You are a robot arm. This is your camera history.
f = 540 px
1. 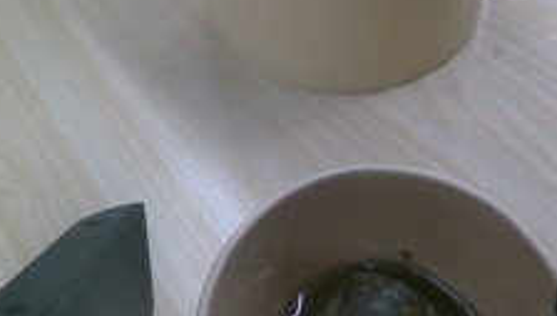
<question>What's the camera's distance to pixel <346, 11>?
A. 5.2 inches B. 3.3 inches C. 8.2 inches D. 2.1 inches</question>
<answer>C</answer>
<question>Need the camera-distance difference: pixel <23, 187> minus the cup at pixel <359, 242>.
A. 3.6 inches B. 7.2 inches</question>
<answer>A</answer>
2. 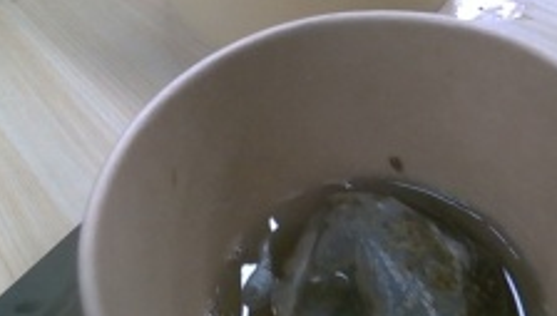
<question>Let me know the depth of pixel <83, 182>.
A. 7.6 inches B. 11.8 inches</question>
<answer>A</answer>
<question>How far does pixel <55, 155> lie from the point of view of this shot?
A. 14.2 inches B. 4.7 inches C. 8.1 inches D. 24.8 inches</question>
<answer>C</answer>
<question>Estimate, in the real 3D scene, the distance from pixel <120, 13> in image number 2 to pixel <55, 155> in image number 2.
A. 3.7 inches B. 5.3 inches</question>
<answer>A</answer>
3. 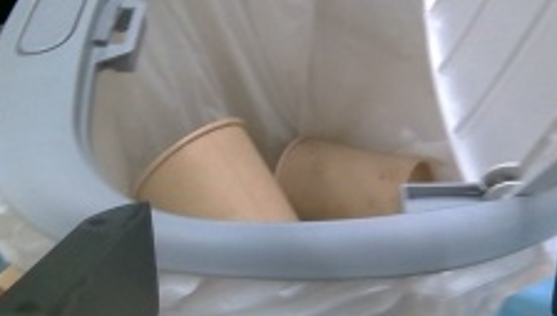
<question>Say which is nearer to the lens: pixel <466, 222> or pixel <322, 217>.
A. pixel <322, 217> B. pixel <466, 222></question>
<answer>B</answer>
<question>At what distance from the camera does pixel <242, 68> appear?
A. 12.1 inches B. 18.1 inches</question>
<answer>A</answer>
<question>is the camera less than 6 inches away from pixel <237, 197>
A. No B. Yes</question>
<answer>A</answer>
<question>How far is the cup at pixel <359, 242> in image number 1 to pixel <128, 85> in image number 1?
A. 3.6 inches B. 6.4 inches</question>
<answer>B</answer>
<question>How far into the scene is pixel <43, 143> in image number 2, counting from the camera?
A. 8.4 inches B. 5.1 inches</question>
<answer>A</answer>
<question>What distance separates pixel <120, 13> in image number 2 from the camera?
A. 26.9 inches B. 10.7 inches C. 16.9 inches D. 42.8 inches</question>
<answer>B</answer>
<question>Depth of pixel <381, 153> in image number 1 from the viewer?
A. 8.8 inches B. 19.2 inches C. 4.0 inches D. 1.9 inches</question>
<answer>A</answer>
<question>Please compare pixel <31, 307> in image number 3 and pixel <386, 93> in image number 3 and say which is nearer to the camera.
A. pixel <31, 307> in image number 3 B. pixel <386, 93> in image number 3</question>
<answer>A</answer>
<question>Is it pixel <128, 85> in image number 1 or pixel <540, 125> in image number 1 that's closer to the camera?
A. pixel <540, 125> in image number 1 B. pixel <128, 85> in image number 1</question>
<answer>A</answer>
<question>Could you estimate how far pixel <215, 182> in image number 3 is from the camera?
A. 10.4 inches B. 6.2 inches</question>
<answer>A</answer>
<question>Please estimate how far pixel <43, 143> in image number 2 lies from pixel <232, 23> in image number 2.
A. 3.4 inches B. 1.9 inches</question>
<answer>A</answer>
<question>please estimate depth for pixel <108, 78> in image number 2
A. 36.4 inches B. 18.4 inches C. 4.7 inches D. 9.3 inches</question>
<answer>D</answer>
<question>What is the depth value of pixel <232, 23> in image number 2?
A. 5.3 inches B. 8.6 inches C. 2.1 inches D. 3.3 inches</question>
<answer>B</answer>
